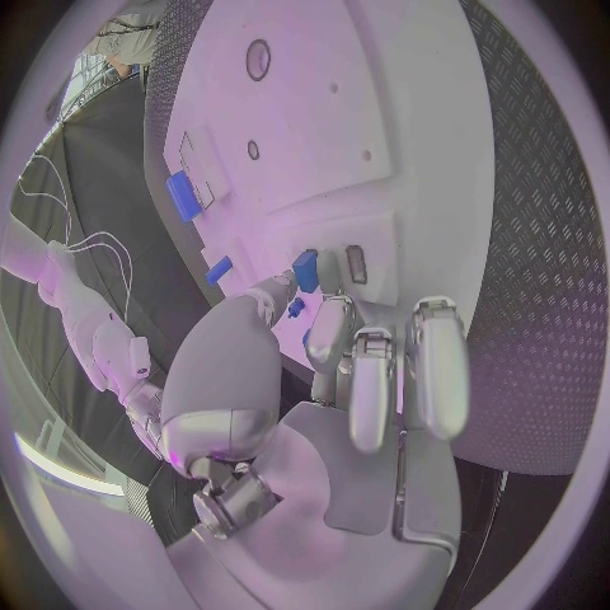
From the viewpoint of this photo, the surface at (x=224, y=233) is 21 centimeters away.
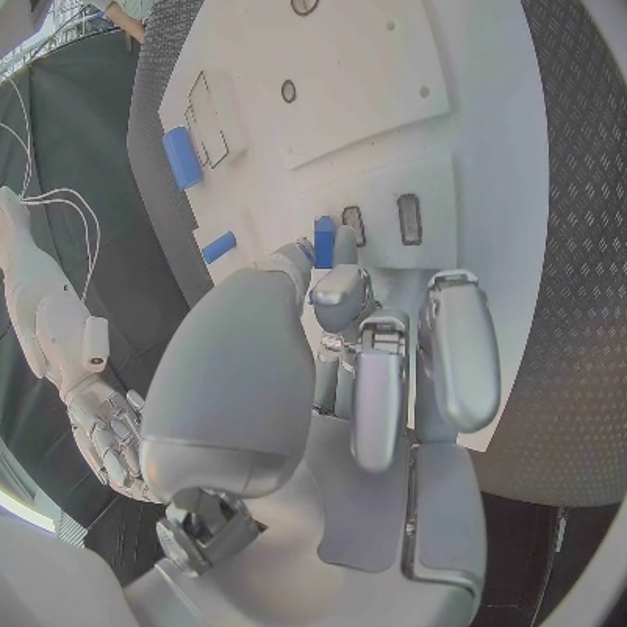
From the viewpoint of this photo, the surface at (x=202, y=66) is 13 centimeters away.
